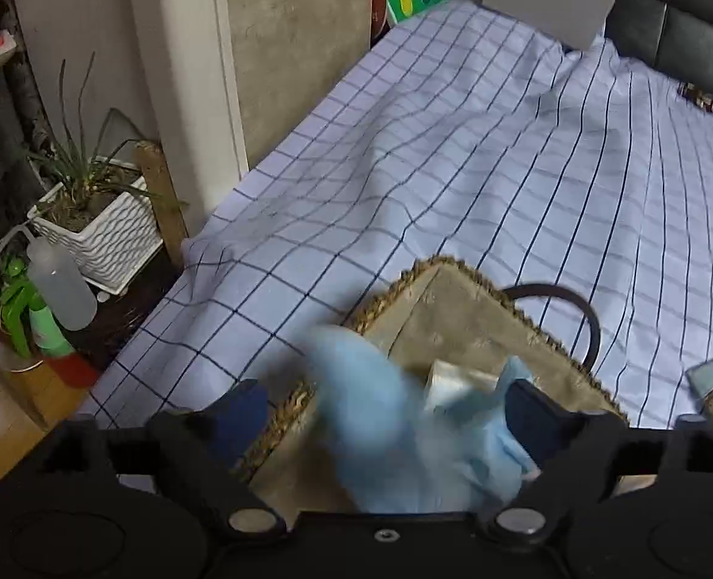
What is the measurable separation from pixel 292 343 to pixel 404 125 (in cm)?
31.4

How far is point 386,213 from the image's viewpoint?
36.4 cm

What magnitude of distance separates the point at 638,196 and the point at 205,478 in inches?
18.69

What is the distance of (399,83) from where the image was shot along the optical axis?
1.950 ft

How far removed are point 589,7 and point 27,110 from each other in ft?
3.06

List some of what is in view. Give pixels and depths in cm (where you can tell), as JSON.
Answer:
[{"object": "woven basket", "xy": [464, 304], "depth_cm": 25.8}, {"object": "blue face mask", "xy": [384, 431]}, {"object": "checked sheet", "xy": [568, 176], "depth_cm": 42.9}, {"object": "potted plant", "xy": [92, 224], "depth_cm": 44.0}]

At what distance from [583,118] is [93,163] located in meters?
0.62

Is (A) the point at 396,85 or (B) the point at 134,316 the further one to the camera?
(A) the point at 396,85

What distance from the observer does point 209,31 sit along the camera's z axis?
0.35 m

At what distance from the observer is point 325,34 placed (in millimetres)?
538

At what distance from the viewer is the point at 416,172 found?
429 mm

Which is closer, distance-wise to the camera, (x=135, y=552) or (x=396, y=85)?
(x=135, y=552)

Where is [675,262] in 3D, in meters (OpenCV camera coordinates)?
(0.340, -0.028, 0.402)

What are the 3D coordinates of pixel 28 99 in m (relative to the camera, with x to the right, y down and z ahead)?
(-0.557, -0.310, 0.570)

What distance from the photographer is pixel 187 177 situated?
0.45 metres

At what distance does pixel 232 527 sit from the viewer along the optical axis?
5.9 centimetres

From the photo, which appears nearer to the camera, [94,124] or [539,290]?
[539,290]

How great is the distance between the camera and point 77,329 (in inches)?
20.03
